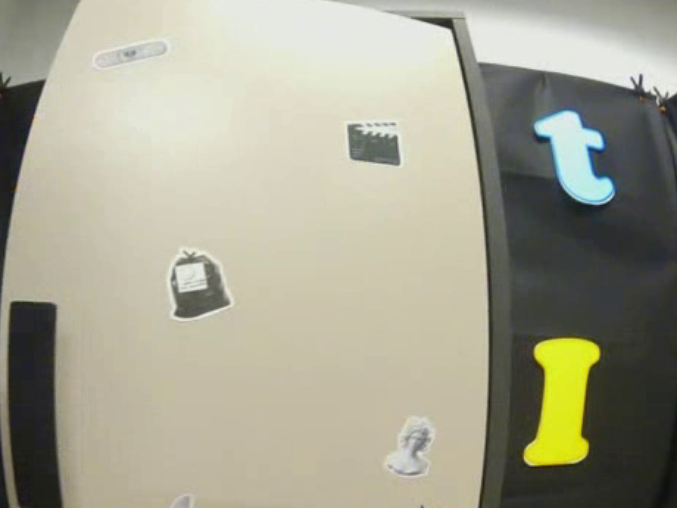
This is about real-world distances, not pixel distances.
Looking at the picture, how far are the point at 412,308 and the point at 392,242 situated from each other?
0.057 meters

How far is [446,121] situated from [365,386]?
0.255 metres

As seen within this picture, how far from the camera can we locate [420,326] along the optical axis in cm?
33.6

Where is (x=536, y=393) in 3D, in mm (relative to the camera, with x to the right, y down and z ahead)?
(411, 310, 864)

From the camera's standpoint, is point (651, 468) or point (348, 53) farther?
point (651, 468)

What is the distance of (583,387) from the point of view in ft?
2.806

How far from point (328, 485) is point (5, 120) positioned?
1.270 metres

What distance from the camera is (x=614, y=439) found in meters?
0.817

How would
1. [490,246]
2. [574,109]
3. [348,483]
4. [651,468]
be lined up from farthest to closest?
[574,109], [651,468], [490,246], [348,483]

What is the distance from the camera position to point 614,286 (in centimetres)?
90.1

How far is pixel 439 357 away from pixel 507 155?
808 millimetres

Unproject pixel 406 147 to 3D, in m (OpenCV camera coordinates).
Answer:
(0.056, -0.098, 0.373)

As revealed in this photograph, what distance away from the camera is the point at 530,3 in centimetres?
118.6

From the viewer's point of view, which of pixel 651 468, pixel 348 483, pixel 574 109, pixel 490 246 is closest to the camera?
pixel 348 483

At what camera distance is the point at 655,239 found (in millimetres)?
912

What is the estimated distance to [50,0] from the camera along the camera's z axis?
1.180m

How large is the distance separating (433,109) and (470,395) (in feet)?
0.874

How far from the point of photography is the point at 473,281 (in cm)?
34.9

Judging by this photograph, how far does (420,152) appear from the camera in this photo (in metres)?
0.373

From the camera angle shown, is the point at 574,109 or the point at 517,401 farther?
the point at 574,109

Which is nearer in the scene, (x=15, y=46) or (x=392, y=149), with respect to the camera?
(x=392, y=149)

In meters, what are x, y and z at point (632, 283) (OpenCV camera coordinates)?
(0.649, 0.052, 0.897)

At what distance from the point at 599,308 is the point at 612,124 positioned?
53.0 cm
